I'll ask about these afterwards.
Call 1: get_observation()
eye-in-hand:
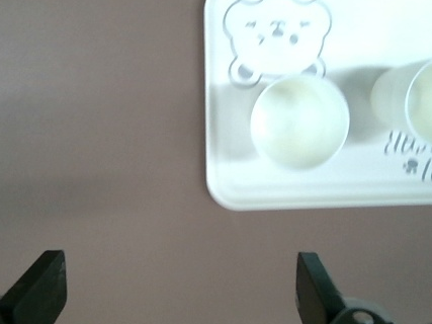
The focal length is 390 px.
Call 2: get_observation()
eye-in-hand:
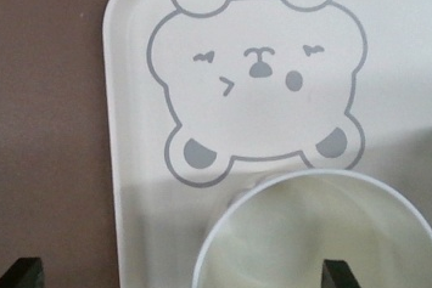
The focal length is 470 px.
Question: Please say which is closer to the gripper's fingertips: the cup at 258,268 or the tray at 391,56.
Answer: the cup

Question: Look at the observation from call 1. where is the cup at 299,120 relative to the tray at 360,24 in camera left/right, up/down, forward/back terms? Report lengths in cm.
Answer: left by 5.7 centimetres, down by 9.2 centimetres and forward by 0.9 centimetres

